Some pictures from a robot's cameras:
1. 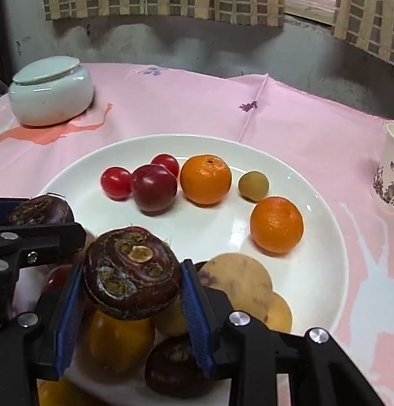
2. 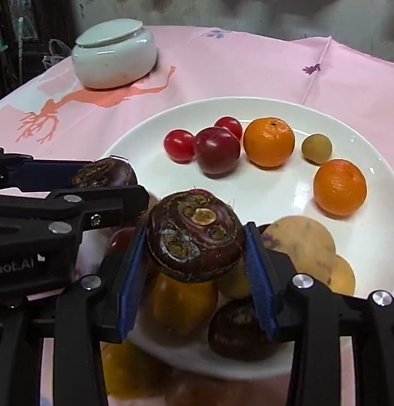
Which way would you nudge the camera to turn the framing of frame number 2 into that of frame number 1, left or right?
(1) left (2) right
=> 2
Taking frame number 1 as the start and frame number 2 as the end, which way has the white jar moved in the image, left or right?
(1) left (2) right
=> 2
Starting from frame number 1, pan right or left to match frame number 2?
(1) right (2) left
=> 2
